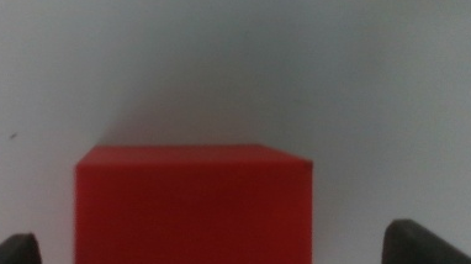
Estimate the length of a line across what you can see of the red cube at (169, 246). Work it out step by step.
Real size ≈ 5.1 cm
Opposite edges: (74, 246), (311, 246)
Apparent size = 311 - 74 = 237 px
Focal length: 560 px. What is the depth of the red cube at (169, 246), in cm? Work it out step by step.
Distance from the camera = focal length · real size / apparent size = 560 · 5.1 / 237 = 12.1 cm
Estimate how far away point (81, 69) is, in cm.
16.8
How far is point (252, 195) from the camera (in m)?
0.122
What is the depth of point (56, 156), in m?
0.167
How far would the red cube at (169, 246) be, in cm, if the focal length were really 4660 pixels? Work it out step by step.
Distance from the camera = focal length · real size / apparent size = 4660 · 5.1 / 237 = 100.3 cm
